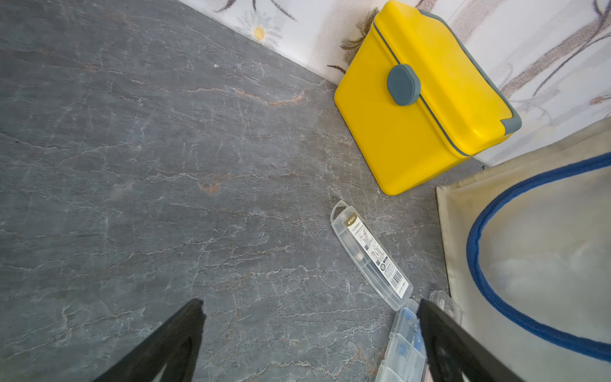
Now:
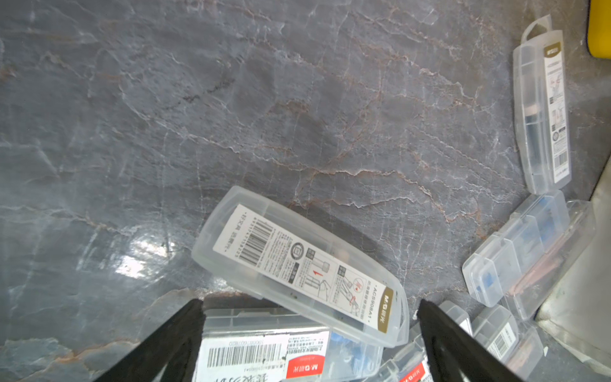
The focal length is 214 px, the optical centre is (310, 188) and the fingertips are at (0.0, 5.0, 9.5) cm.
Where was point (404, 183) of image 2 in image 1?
[281, 370]
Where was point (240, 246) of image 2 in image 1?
out of view
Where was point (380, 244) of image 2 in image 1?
out of view
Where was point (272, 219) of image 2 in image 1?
out of view
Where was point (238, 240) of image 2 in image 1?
out of view
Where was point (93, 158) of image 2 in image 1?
out of view
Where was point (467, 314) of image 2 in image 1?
out of view
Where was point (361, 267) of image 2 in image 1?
out of view
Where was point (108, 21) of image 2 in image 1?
out of view
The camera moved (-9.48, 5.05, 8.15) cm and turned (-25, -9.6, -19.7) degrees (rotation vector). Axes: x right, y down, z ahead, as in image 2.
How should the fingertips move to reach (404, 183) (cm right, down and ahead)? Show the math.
Same point in image 1: (281, 370)
Lens distortion: small
Without the rotation = (281, 370) rotated by (25, 9.6, 19.7) degrees = (286, 236)
Parallax in x = 286 - 404 = -118 px
Pixels from centre = 286 - 310 = -24 px
Depth = (focal length · move right - pixels from centre · move ahead) / parallax = (214 · (-9.48) - (-24) · 8.15) / (-118) = (-2028.72 - (-195.6)) / (-118) = -1833.12 / (-118) = 15.5 cm
Right of the camera = (x - centre x) · depth / focal length = (404 - 310) · 15.5 / 214 = 6.8 cm
Down from the camera = (y - centre y) · depth / focal length = (183 - 188) · 15.5 / 214 = -0.4 cm
From the fingertips = (right, down, depth) - fingertips = (6.8, -0.4, 15.5) - (0.0, 5.0, 9.5) = (6.8, -5.4, 6.0) cm
Between the fingers? no
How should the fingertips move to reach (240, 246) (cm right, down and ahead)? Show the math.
Same point in image 1: out of view, so can't triangulate
Estimated depth ≈ 10.3 cm
Right of the camera ≈ -3.4 cm
Down from the camera ≈ 2.6 cm
From the fingertips = (right, down, depth) - fingertips = (-3.4, 2.6, 10.3) - (0.0, 5.0, 9.5) = (-3.4, -2.4, 0.8) cm
Between the fingers? no
